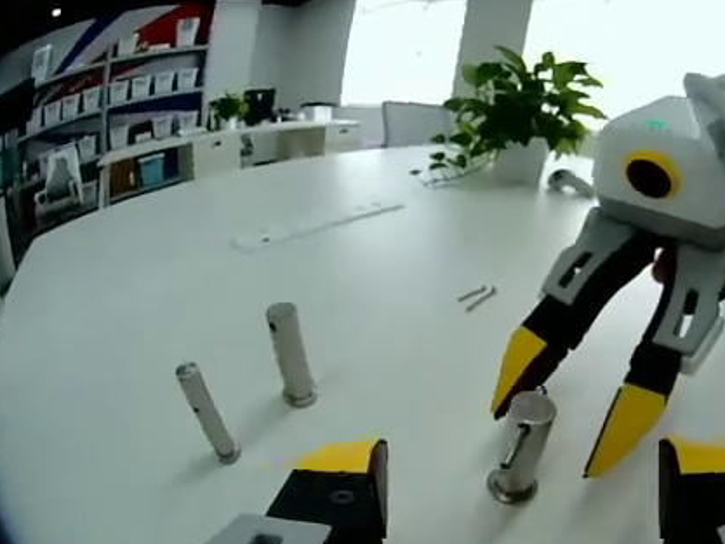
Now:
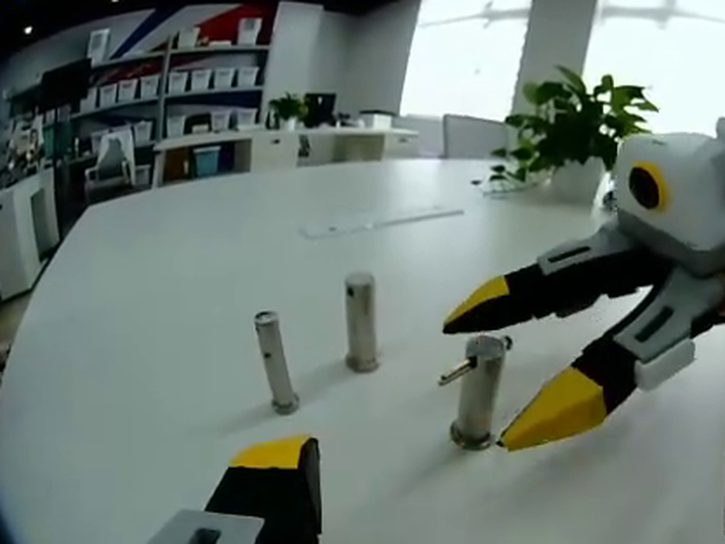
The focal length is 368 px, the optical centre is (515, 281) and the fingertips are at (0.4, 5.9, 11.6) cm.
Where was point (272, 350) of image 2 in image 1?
[200, 404]
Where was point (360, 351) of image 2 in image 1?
[295, 386]
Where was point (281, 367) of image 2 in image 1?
[214, 419]
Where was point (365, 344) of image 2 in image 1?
[299, 378]
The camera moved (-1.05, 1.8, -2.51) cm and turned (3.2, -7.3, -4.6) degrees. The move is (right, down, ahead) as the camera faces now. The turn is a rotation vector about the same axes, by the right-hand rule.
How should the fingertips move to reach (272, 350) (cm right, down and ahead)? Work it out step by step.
In image 1: (200, 404)
Lens distortion: too large to triangulate
Depth by eye ≈ 16.2 cm
Right of the camera ≈ -13.0 cm
Down from the camera ≈ 3.6 cm
From the fingertips = (right, down, depth) − fingertips = (-13.0, 3.6, 16.2) − (0.4, 5.9, 11.6) = (-13.4, -2.3, 4.6) cm
Would closing now pinch that exact spot? no
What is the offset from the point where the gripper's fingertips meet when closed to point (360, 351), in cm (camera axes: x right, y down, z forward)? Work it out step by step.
In image 1: (295, 386)
Lens distortion: too large to triangulate
Depth by eye ≈ 22.8 cm
Right of the camera ≈ -10.4 cm
Down from the camera ≈ 4.7 cm
From the fingertips = (right, down, depth) − fingertips = (-10.4, 4.7, 22.8) − (0.4, 5.9, 11.6) = (-10.8, -1.2, 11.2) cm
Would closing now pinch that exact spot? no
